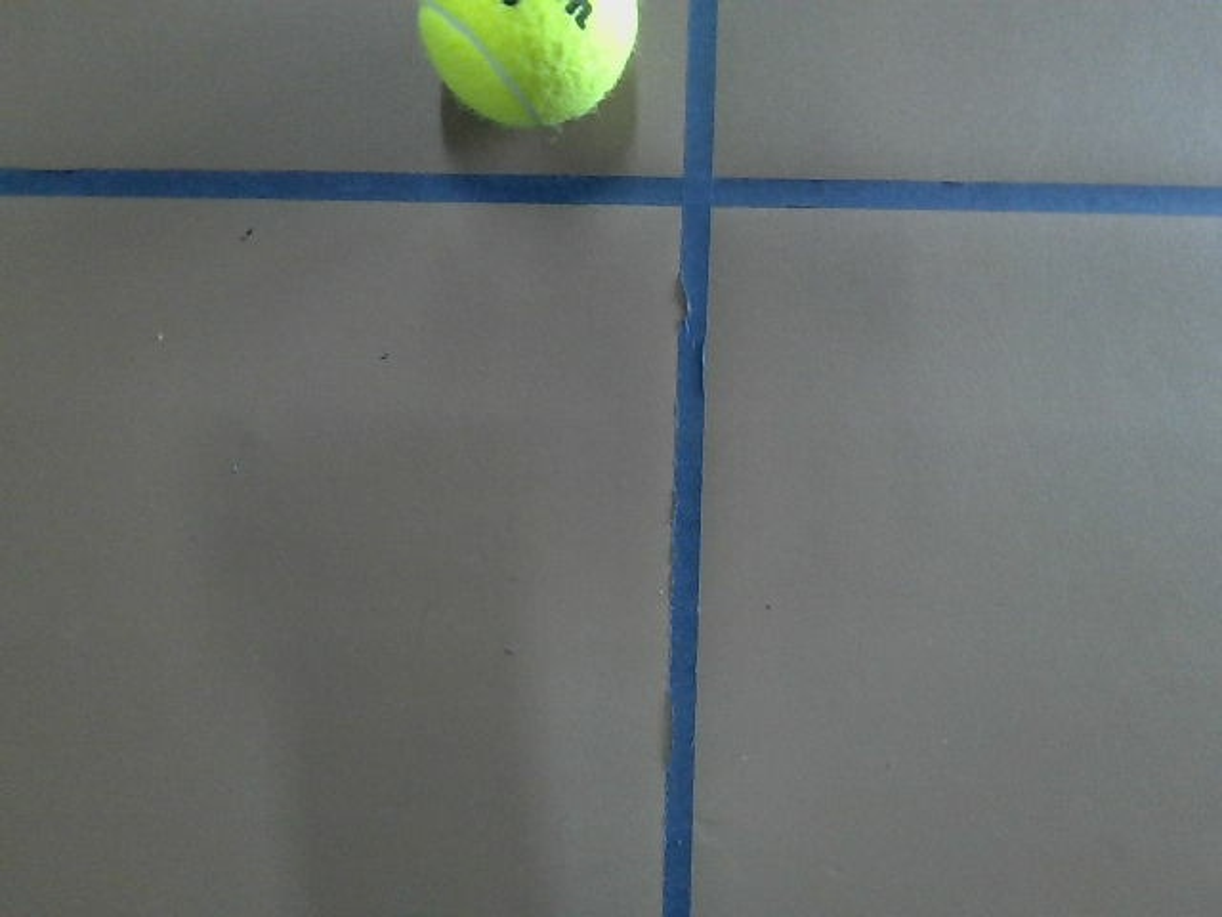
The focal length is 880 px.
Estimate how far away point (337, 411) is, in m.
0.318
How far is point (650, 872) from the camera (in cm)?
32.5
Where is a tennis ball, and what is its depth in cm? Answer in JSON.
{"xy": [529, 56], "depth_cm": 25.6}
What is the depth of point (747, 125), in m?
0.310
